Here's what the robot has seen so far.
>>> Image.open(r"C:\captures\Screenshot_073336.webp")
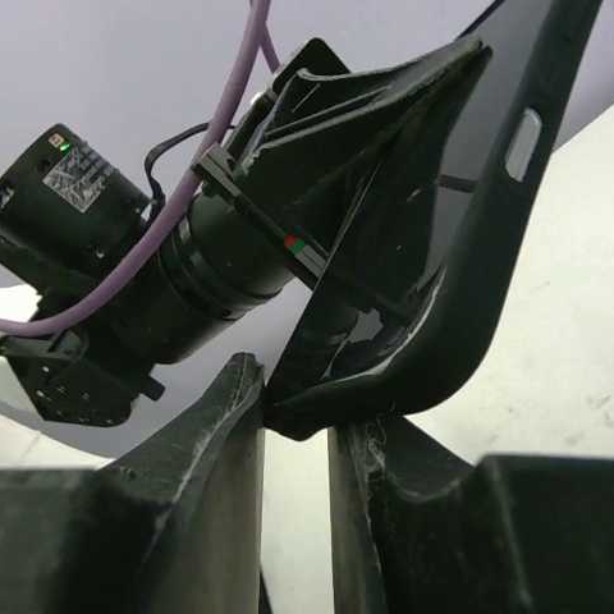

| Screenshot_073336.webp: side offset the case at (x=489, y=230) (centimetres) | 3.5 to the right |
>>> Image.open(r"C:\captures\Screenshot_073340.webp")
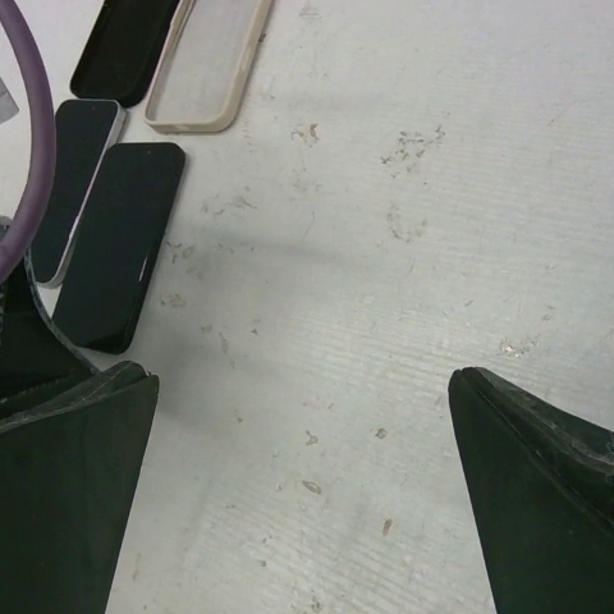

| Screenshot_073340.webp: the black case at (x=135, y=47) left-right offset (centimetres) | 13.3 to the left |
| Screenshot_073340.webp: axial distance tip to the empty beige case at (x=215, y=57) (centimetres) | 31.0 |
